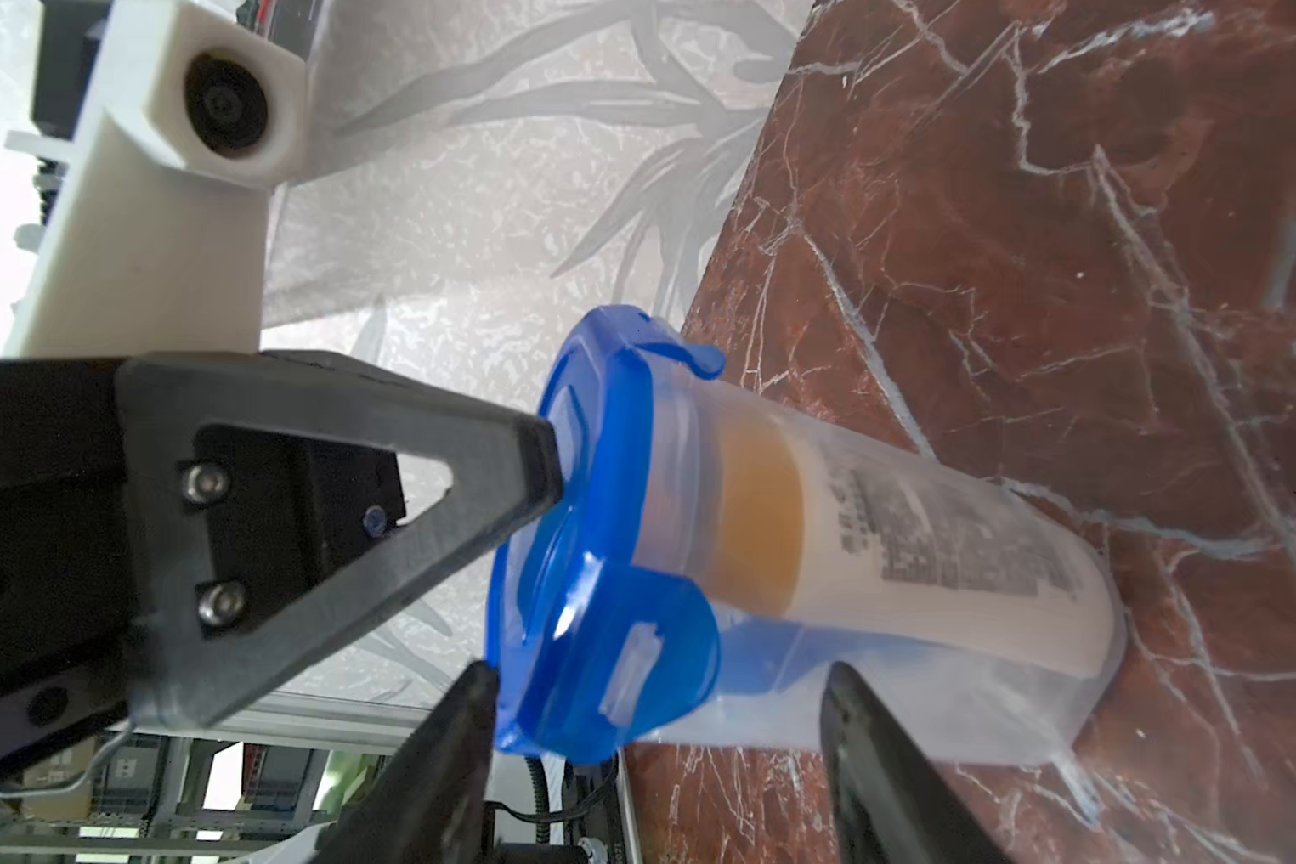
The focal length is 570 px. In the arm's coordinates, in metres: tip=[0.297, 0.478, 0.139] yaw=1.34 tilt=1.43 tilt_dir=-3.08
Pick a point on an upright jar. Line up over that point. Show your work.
Upright jar: pixel (915, 576)
Going straight down, the gripper lands at: (1149, 775)
Gap right in the image ≈ 0.012 m (measured in the arm's xy plane; from this camera angle, the point appears left of the landing spot)
Gap up in the image ≈ 0.024 m
Image right, in the arm's axes = (cos(yaw), sin(yaw)) = (cos(1.34), sin(1.34)) = (0.229, 0.973)
Image up, in the arm's axes = (-sin(yaw), cos(yaw)) = (-0.973, 0.229)
Move = gap right × image right + gap up × image up = 0.012 × (0.229, 0.973) + 0.024 × (-0.973, 0.229) = (-0.021, 0.017) m
Target = tip + move = (0.297, 0.478) + (-0.021, 0.017) = (0.276, 0.495) m
Length of the move = √((-0.021)² + 0.017²) = 0.027 m
Lined up to begin with (within 0.02 m)? 0.027 ≥ 0.02, so no
